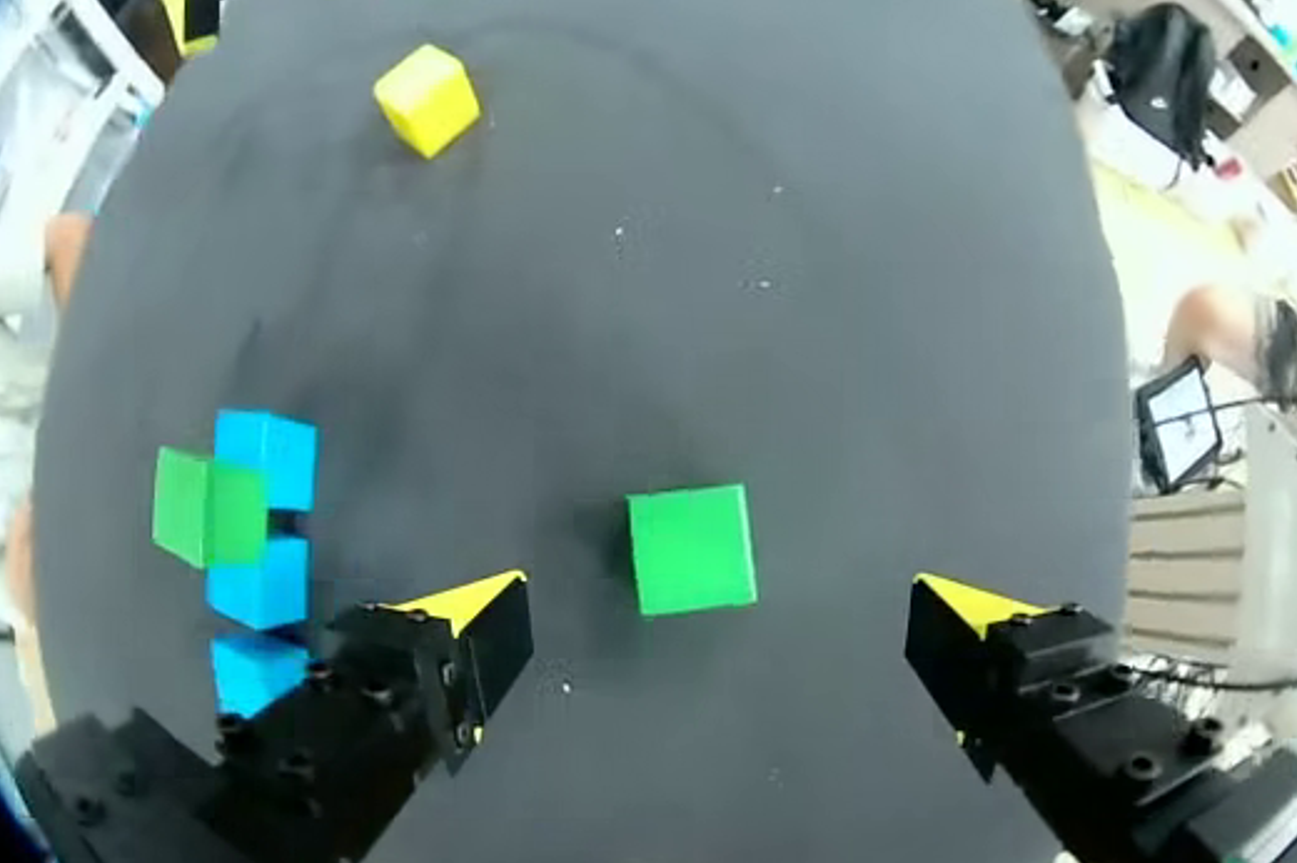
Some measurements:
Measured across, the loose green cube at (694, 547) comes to 3 centimetres.
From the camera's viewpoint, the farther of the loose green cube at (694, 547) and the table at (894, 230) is the table.
